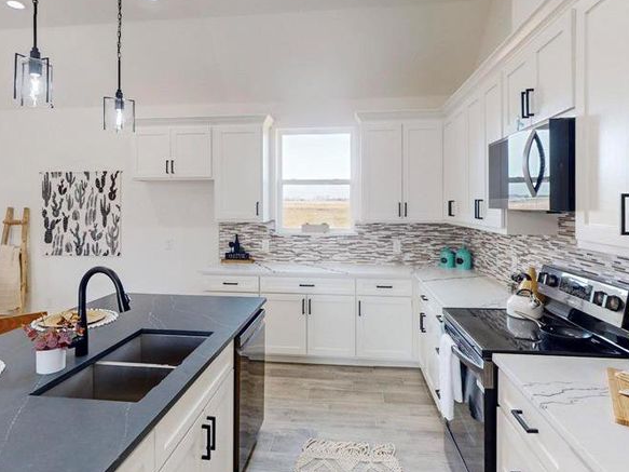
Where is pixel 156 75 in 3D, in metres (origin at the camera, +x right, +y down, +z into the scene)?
(-1.71, -1.74, 4.04)

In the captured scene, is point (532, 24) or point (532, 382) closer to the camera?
point (532, 382)

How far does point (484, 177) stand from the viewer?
9.59 ft

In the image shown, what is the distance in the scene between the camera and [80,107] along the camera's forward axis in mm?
4498

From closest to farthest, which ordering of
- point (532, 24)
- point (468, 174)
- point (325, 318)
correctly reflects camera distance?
point (532, 24), point (468, 174), point (325, 318)

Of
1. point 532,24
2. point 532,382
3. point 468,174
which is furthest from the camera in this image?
point 468,174

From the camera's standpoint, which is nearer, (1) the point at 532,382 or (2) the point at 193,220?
(1) the point at 532,382

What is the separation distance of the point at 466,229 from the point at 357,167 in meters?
1.30

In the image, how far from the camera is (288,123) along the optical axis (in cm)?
448

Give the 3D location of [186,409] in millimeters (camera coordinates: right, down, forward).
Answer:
(-492, 647, 1523)

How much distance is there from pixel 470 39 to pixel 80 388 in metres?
3.98

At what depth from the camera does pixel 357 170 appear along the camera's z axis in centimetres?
451

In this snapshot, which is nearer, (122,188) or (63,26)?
(63,26)

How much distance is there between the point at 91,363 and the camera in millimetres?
1618

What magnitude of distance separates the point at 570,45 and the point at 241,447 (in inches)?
100

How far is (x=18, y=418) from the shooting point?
1138 mm

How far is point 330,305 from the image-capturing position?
399 centimetres

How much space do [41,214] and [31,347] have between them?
374 cm

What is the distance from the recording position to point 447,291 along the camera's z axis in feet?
10.5

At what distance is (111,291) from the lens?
4874 mm

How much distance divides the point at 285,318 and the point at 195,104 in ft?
8.55

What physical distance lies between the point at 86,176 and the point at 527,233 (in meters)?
4.59

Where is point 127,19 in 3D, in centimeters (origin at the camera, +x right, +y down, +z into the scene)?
(-177, -204, 347)
